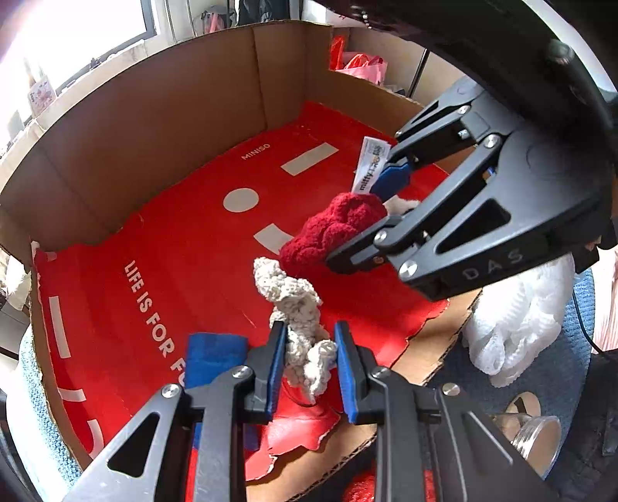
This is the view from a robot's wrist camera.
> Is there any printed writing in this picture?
Yes, there is white printed lettering on the red surface.
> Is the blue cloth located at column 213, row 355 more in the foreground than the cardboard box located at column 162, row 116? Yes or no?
Yes
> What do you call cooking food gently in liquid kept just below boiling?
Simmering
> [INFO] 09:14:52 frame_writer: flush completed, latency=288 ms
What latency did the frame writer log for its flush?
288 ms
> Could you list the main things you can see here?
I can see an open cardboard box with a red lining, a knotted rope, a red knitted-looking item with a tag, some blue items, a white plastic bag and black gripper arms.
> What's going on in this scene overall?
Black gripper arms are reaching into and over an open cardboard box lined with torn red material. A few soft-looking items are in the box area, including a knotted pale rope. Bright light comes in from a window in the background.
